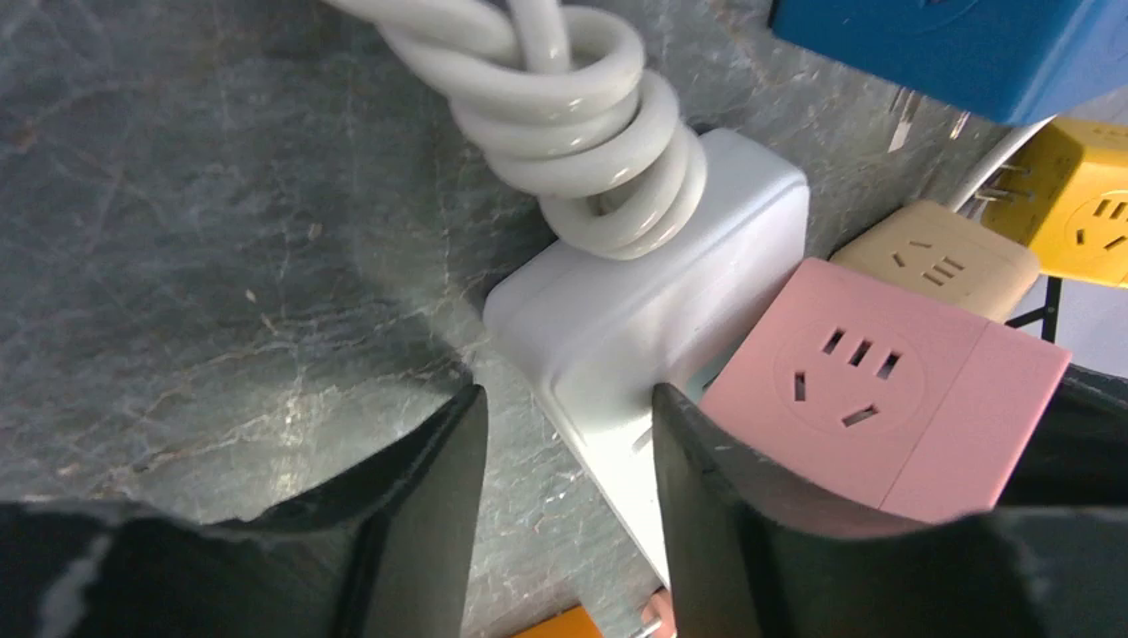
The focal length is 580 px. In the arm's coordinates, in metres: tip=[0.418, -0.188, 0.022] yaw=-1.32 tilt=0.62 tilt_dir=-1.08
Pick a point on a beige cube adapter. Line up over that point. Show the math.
Beige cube adapter: pixel (926, 251)
Going straight down, the gripper lands at: (565, 393)
Error right in the image ≈ 0.162 m
Error up in the image ≈ -0.016 m, ignoring height (the point only appears above the landing spot because of the viewpoint)
Image right, in the arm's axes = (cos(yaw), sin(yaw)) = (cos(-1.32), sin(-1.32)) = (0.248, -0.969)
Image up, in the arm's axes = (-sin(yaw), cos(yaw)) = (0.969, 0.248)
Move = error right × image right + error up × image up = 0.162 × (0.248, -0.969) + (-0.016) × (0.969, 0.248) = (0.025, -0.161) m
New position = tip + move = (0.418, -0.188) + (0.025, -0.161) = (0.443, -0.349) m
Length of the move = √(0.025² + (-0.161)²) = 0.163 m
Lined up before the move (within 0.02 m)? 0.163 ≥ 0.02, so no
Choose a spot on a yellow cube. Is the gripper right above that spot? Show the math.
Yellow cube: pixel (1059, 213)
Going straight down, the gripper lands at: (565, 393)
Error right in the image ≈ 0.245 m
Error up in the image ≈ -0.020 m, ignoring height (the point only appears above the landing spot because of the viewpoint)
Image right, in the arm's axes = (cos(yaw), sin(yaw)) = (cos(-1.32), sin(-1.32)) = (0.248, -0.969)
Image up, in the arm's axes = (-sin(yaw), cos(yaw)) = (0.969, 0.248)
Move = error right × image right + error up × image up = 0.245 × (0.248, -0.969) + (-0.020) × (0.969, 0.248) = (0.041, -0.242) m
New position = tip + move = (0.418, -0.188) + (0.041, -0.242) = (0.459, -0.430) m
Length of the move = √(0.041² + (-0.242)²) = 0.245 m
Lined up (within 0.02 m)? 0.245 ≥ 0.02, so no
